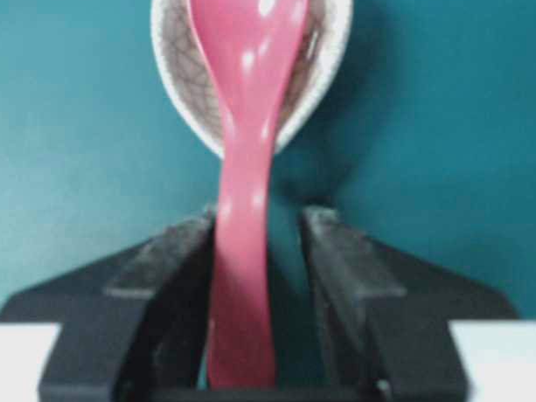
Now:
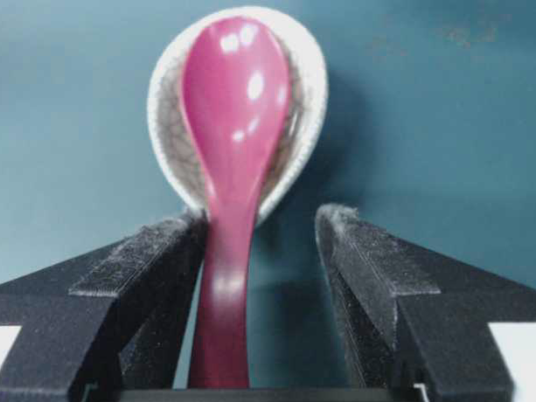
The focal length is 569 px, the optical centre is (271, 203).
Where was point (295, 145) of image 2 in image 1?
[313, 71]
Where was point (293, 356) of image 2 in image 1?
[300, 294]
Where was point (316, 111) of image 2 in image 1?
[338, 35]
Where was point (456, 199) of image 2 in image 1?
[480, 138]
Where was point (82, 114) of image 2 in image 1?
[77, 17]
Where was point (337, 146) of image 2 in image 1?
[356, 70]
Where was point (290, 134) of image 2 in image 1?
[308, 56]
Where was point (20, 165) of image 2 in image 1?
[10, 72]
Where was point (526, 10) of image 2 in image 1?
out of view
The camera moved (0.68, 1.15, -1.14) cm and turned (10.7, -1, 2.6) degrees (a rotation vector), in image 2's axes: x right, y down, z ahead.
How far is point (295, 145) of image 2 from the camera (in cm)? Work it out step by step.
Match in image 1: (313, 71)
Lens distortion: small
Corrected for the turn = (313, 71) rotated by (-10.7, 1, -2.6) degrees = (318, 177)
Disparity in y = 177 - 145 = 32 px
Pixels from centre = 177 - 203 = -26 px
Depth = (focal length · move down - pixels from centre · move ahead) / disparity = (569 · 1.15 - (-26) · (-1.14)) / 32 = (654.35 - 29.64) / 32 = 624.71 / 32 = 19.5 cm
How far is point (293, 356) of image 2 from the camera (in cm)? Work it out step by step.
Match in image 1: (300, 294)
Lens distortion: small
Corrected for the turn = (300, 294) rotated by (-10.7, 1, -2.6) degrees = (318, 406)
Disparity in y = 406 - 356 = 50 px
Pixels from centre = 406 - 203 = 203 px
Depth = (focal length · move down - pixels from centre · move ahead) / disparity = (569 · 1.15 - 203 · (-1.14)) / 50 = (654.35 - (-231.42)) / 50 = 885.77 / 50 = 17.7 cm
